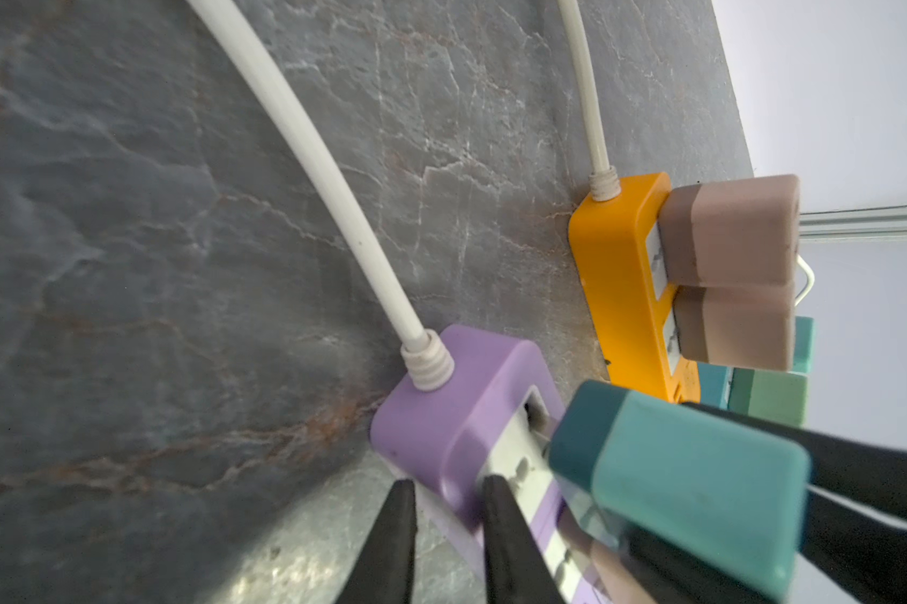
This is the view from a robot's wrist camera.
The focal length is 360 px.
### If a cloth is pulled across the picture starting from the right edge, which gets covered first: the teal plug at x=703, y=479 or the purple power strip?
the teal plug

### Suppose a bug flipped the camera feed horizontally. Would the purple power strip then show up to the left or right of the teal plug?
right

